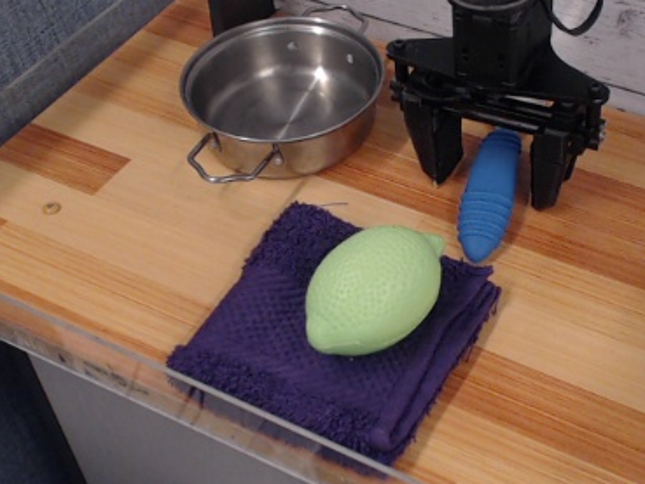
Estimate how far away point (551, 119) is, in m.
0.461
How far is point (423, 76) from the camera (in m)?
0.483
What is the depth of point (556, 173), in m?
0.472
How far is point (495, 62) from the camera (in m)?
0.448
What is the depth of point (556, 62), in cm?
46.6
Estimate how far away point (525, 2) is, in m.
0.423
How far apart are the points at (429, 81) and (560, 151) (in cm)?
6.9
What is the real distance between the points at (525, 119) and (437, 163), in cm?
5.6
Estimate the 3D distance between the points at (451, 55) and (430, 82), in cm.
1.7
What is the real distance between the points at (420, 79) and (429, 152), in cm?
3.7
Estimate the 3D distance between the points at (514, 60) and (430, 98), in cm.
5.3
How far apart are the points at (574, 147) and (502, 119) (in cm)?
3.4
